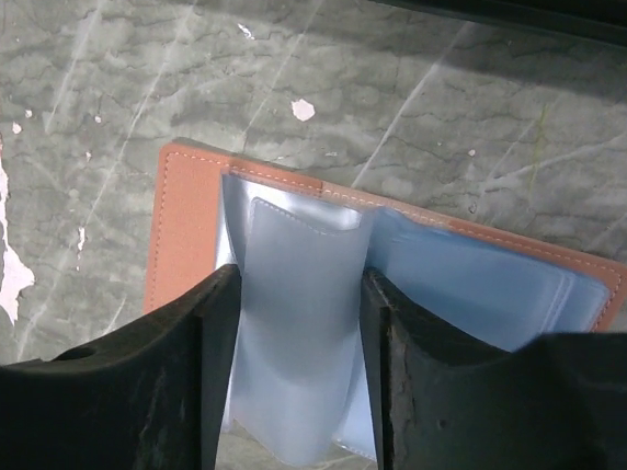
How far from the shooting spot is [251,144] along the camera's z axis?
14.6 cm

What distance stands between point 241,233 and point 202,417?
0.078m

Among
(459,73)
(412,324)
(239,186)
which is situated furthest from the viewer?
(239,186)

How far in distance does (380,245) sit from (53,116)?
0.128 metres

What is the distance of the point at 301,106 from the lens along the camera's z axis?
0.139 meters

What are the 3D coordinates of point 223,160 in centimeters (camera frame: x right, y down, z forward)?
(-3.2, -2.6, 15.1)

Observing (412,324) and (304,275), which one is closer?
(412,324)

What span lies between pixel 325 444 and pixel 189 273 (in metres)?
0.084

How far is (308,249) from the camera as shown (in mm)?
134

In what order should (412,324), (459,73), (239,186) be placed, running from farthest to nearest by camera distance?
(239,186), (459,73), (412,324)

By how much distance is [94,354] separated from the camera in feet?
0.248

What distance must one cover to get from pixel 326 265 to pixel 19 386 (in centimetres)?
10.2

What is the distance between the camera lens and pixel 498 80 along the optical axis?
4.93 inches

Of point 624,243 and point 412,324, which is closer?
point 412,324

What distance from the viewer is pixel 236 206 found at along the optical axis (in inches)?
5.96

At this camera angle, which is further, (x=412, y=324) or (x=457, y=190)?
(x=457, y=190)

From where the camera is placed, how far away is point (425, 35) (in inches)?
4.91

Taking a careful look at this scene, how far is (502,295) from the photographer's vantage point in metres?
0.133

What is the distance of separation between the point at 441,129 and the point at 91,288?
0.152m

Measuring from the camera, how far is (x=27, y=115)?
15.9 centimetres

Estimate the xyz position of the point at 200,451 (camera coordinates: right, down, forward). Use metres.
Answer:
(-0.021, 0.040, 0.081)

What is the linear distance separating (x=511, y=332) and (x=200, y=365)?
0.101 meters

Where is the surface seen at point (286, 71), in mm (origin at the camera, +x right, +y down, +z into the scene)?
(-9, -52, 136)
